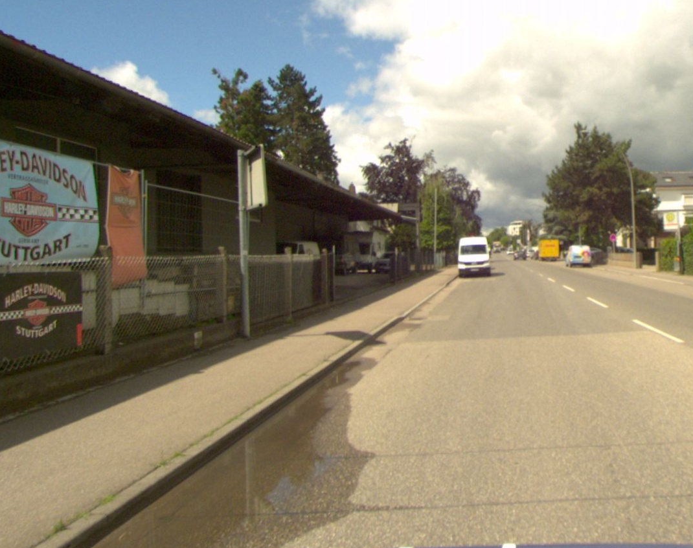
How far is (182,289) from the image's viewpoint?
38.0ft

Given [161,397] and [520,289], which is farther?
[520,289]

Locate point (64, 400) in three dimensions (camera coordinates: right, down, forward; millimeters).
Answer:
(-2720, 1293, 7250)

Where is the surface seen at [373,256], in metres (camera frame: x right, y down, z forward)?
(2.28, -1.15, 40.62)

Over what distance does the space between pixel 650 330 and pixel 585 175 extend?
4370 centimetres

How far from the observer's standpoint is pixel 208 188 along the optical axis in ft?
72.3

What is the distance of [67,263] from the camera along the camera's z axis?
8931 millimetres

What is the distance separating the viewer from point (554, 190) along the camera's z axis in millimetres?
51236

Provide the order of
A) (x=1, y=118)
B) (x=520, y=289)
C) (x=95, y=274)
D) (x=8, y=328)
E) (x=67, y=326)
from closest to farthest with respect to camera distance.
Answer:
1. (x=8, y=328)
2. (x=67, y=326)
3. (x=95, y=274)
4. (x=1, y=118)
5. (x=520, y=289)

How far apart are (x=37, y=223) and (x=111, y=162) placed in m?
9.17

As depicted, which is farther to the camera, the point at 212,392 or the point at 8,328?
the point at 212,392

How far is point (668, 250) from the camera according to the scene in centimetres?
3052

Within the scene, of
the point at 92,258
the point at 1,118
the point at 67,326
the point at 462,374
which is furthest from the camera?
the point at 1,118

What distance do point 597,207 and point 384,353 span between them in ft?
143

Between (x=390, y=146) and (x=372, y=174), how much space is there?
487 centimetres

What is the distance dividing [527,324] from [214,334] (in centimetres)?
669

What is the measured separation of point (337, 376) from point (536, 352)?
314 cm

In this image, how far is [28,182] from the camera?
8339 mm

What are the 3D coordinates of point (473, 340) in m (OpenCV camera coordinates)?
(2.54, 1.30, 11.24)

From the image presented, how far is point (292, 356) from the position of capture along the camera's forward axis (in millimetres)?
9980

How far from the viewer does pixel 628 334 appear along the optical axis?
997cm

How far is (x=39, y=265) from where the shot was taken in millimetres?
8543

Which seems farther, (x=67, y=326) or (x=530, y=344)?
(x=530, y=344)
